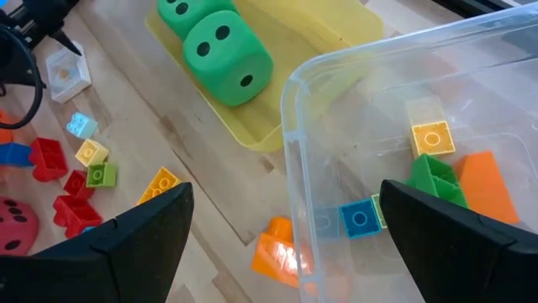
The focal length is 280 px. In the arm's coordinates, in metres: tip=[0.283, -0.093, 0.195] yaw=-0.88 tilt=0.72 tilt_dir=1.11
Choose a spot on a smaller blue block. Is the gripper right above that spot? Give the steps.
Smaller blue block: pixel (357, 211)
Where the gripper would land: (319, 208)
Offset right in the picture ≈ 0.017 m
Offset up in the picture ≈ 0.005 m
Picture right, in the arm's axes = (cos(yaw), sin(yaw)) = (cos(-0.88), sin(-0.88)) = (0.637, -0.771)
Picture up, in the arm's axes = (-sin(yaw), cos(yaw)) = (0.771, 0.637)
Move = offset right · picture right + offset up · picture up = 0.017 · (0.637, -0.771) + 0.005 · (0.771, 0.637) = (0.015, -0.010) m
Target = tip + move = (0.283, -0.093) + (0.015, -0.010) = (0.298, -0.103) m
Distance to move = √(0.015² + (-0.010)²) = 0.018 m
Lined up (within 0.02 m)? 0.018 < 0.02, so yes
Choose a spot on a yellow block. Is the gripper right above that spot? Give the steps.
Yellow block: pixel (165, 181)
Where the gripper would land: (319, 208)
Offset right in the picture ≈ -0.210 m
Offset up in the picture ≈ 0.047 m
Picture right, in the arm's axes = (cos(yaw), sin(yaw)) = (cos(-0.88), sin(-0.88)) = (0.637, -0.771)
Picture up, in the arm's axes = (-sin(yaw), cos(yaw)) = (0.771, 0.637)
Move = offset right · picture right + offset up · picture up = -0.210 · (0.637, -0.771) + 0.047 · (0.771, 0.637) = (-0.098, 0.192) m
Target = tip + move = (0.283, -0.093) + (-0.098, 0.192) = (0.185, 0.099) m
Distance to move = √((-0.098)² + 0.192²) = 0.216 m
Lined up (within 0.02 m)? 0.216 ≥ 0.02, so no
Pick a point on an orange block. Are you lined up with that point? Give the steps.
Orange block: pixel (482, 185)
Where the gripper would land: (319, 208)
Offset right in the picture ≈ 0.123 m
Offset up in the picture ≈ 0.023 m
Picture right, in the arm's axes = (cos(yaw), sin(yaw)) = (cos(-0.88), sin(-0.88)) = (0.637, -0.771)
Picture up, in the arm's axes = (-sin(yaw), cos(yaw)) = (0.771, 0.637)
Move = offset right · picture right + offset up · picture up = 0.123 · (0.637, -0.771) + 0.023 · (0.771, 0.637) = (0.096, -0.080) m
Target = tip + move = (0.283, -0.093) + (0.096, -0.080) = (0.379, -0.173) m
Distance to move = √(0.096² + (-0.080)²) = 0.125 m
Lined up (within 0.02 m)? 0.125 ≥ 0.02, so no
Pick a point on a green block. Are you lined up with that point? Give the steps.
Green block: pixel (229, 60)
Where the gripper would land: (319, 208)
Offset right in the picture ≈ -0.094 m
Offset up in the picture ≈ 0.157 m
Picture right, in the arm's axes = (cos(yaw), sin(yaw)) = (cos(-0.88), sin(-0.88)) = (0.637, -0.771)
Picture up, in the arm's axes = (-sin(yaw), cos(yaw)) = (0.771, 0.637)
Move = offset right · picture right + offset up · picture up = -0.094 · (0.637, -0.771) + 0.157 · (0.771, 0.637) = (0.061, 0.172) m
Target = tip + move = (0.283, -0.093) + (0.061, 0.172) = (0.344, 0.079) m
Distance to move = √(0.061² + 0.172²) = 0.182 m
Lined up (within 0.02 m)? 0.182 ≥ 0.02, so no
